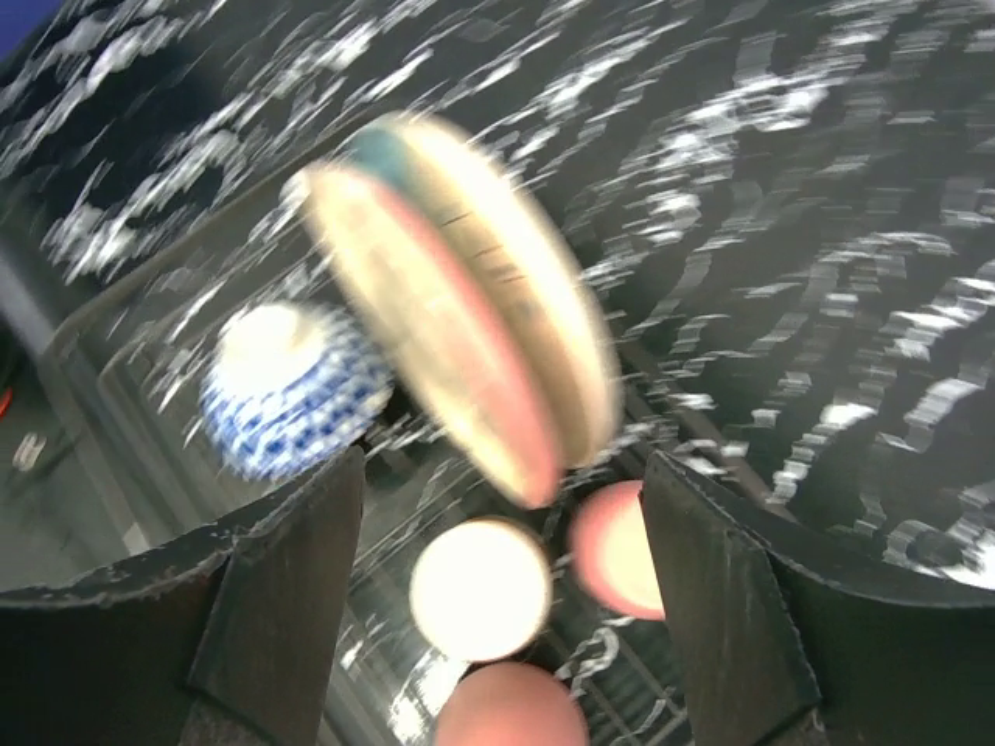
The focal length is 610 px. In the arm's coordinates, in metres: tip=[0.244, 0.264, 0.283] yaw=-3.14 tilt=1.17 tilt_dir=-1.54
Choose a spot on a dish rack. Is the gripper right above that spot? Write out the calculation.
Dish rack: at (160, 319)
Where the gripper would land: (527, 526)
Error right in the image ≈ -0.274 m
Error up in the image ≈ 0.153 m
Image right, in the arm's axes = (cos(yaw), sin(yaw)) = (cos(-3.14), sin(-3.14)) = (-1.000, -0.002)
Image up, in the arm's axes = (-sin(yaw), cos(yaw)) = (0.002, -1.000)
Move = error right × image right + error up × image up = -0.274 × (-1.000, -0.002) + 0.153 × (0.002, -1.000) = (0.274, -0.152) m
Goal = tip + move = (0.244, 0.264) + (0.274, -0.152) = (0.518, 0.112) m
Distance to move = √(0.274² + (-0.152)²) = 0.313 m
Lined up (within 0.02 m)? 0.313 ≥ 0.02, so no
